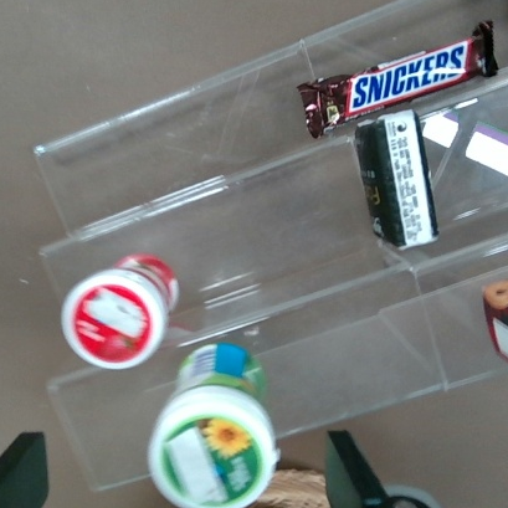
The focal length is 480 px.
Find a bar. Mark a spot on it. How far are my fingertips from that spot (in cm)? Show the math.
Where the fingertips would meet: pixel (188, 436), depth ≈ 15.5 cm
Bar: pixel (399, 80), depth ≈ 34.6 cm
Ahead = object depth - fingertip depth = 34.6 - 15.5 = 19.1 cm
Right of the fingertips ≈ 14.2 cm
Down from the fingertips ≈ -19.3 cm
Distance = √(ahead² + right² + down²) = √(19.1² + 14.2² + (-19.3)²) = 30.6 cm
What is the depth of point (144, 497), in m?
0.48
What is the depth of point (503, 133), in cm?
38.0
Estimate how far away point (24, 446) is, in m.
0.13
